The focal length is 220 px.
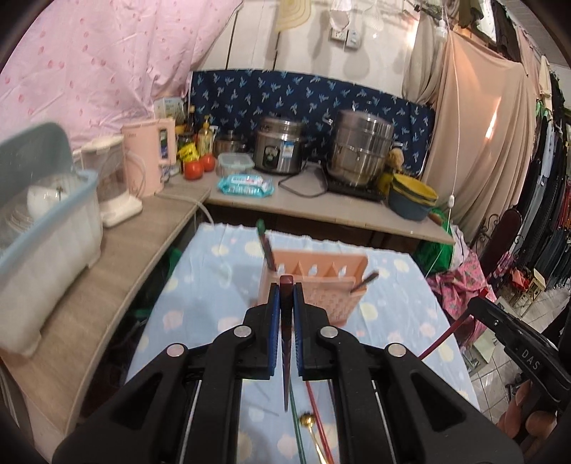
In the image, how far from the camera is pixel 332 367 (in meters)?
0.063

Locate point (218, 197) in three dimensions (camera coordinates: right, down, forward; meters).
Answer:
(-0.234, -0.117, 0.730)

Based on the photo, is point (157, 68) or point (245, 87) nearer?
point (157, 68)

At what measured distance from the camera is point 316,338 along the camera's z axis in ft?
0.240

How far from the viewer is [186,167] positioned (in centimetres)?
80.1

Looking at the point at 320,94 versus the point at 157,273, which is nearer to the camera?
the point at 157,273

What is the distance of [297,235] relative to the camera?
0.899 meters

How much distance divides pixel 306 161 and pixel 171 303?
1118 millimetres

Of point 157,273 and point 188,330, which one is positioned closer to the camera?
point 188,330

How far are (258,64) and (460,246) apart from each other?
1.554 metres

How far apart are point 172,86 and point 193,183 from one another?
61.1 centimetres

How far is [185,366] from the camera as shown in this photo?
0.189 feet

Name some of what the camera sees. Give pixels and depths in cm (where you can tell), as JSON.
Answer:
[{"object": "dark chopstick", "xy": [286, 343]}, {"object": "pink basket", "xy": [323, 286], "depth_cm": 31.6}]

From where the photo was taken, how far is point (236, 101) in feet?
3.462

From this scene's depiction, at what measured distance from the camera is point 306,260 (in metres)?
0.365

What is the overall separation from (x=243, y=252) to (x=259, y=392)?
336 millimetres

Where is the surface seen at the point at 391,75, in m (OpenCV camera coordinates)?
(0.651, -0.959, 0.982)

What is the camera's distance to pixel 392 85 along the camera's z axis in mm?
1017
